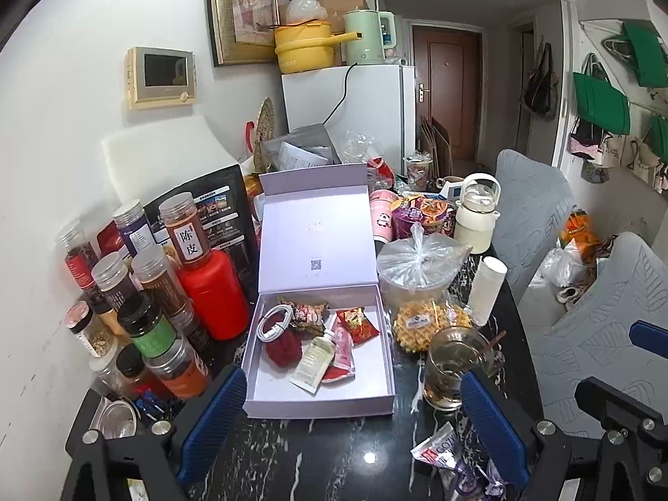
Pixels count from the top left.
To line the red knit ball up vertically with the white tube in the picture, must the red knit ball slide to the left? no
Which way in the image would the pale sachet near (x=311, y=366) need to slide to cover the cream jug, right or left? right
In a copy of this image mirrored left-to-right, is the cream jug to the left or right of the pale sachet near (x=311, y=366)? left
Is this statement true or false: the white tube is not to the right of the red knit ball? false
If a scanner read this picture from top to bottom, which of the red knit ball or the cream jug would get scanned last? the red knit ball
